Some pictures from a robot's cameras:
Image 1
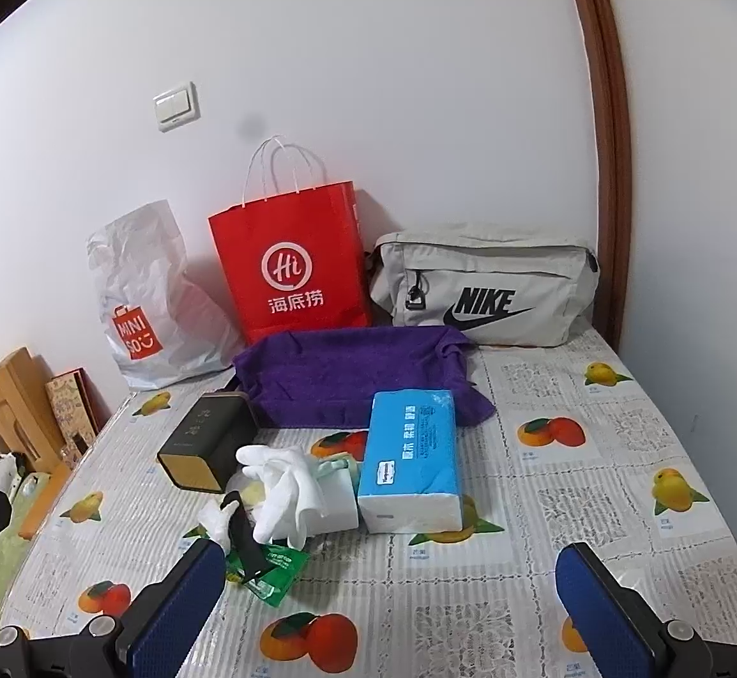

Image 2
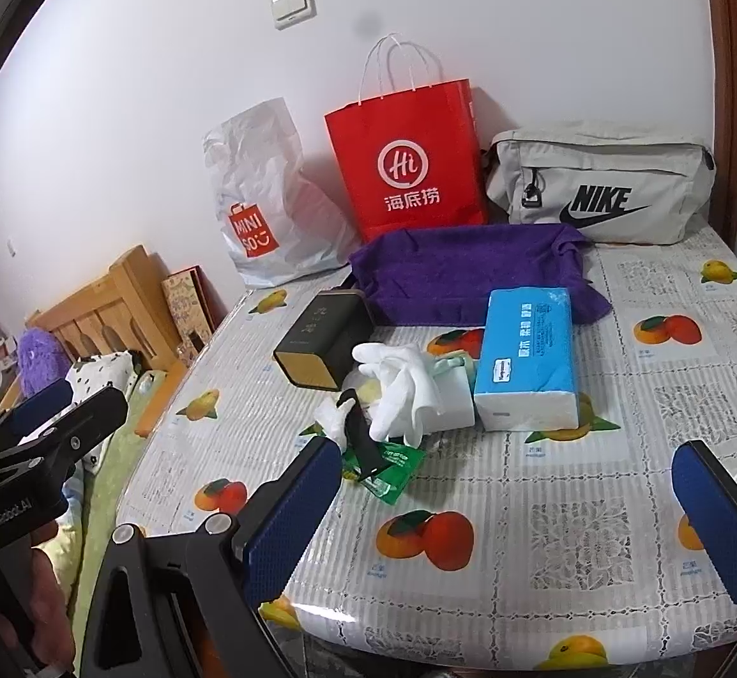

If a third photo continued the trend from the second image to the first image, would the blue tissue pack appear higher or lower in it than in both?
Lower

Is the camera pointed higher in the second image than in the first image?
No

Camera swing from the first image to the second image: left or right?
Left

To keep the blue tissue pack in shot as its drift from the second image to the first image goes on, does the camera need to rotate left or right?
Left

